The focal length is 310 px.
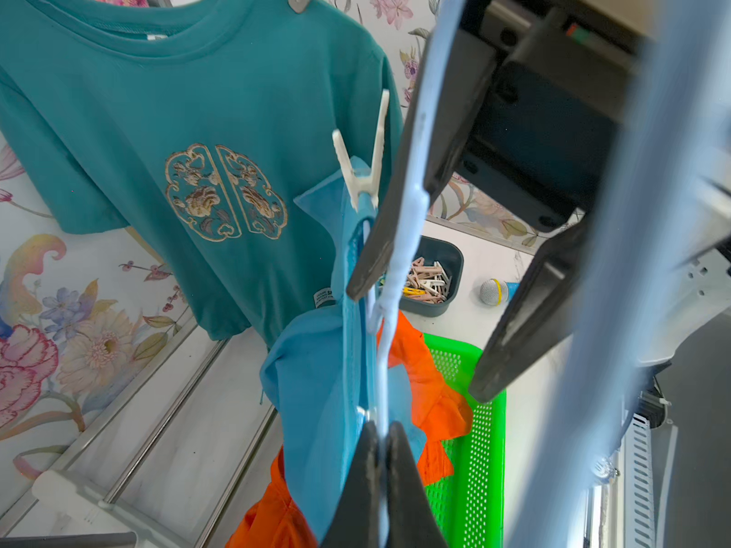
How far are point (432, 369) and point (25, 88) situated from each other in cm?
56.3

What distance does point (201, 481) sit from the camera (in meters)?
0.499

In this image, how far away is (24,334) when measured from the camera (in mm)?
474

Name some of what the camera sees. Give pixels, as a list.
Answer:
- white clothespin [365,184]

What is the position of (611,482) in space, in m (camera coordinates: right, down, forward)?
(0.371, 0.294, 0.443)

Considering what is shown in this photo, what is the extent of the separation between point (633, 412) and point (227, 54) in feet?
2.418

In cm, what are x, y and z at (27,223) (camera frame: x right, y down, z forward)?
(-44.7, -6.3, 43.8)

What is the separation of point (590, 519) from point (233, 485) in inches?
20.56

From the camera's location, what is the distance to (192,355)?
626 mm

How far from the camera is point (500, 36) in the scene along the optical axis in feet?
0.293

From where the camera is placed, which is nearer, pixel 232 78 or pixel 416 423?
pixel 232 78

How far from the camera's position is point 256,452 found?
0.516 m

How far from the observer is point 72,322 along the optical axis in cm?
52.1

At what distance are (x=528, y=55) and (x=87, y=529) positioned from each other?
2.360 ft

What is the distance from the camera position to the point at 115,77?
0.302m

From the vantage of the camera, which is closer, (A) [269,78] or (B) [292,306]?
(A) [269,78]

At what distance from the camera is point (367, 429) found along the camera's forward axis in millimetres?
90
